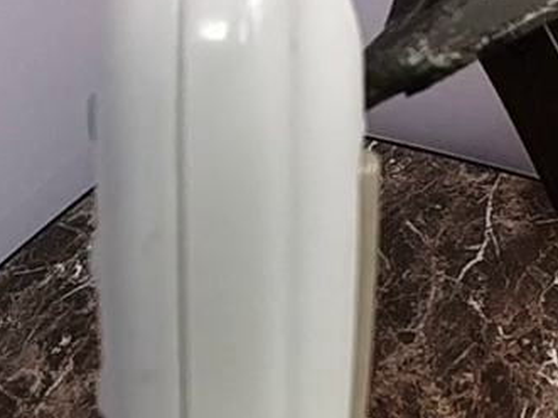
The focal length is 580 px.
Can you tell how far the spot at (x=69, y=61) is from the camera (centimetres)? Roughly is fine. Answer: 72
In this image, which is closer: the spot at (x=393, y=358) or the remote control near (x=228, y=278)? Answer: remote control near (x=228, y=278)
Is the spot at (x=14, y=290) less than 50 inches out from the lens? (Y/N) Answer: Y
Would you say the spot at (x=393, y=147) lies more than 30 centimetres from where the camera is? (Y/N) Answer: Y
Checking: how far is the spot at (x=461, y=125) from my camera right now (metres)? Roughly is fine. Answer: 0.74
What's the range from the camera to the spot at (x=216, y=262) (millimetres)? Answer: 37
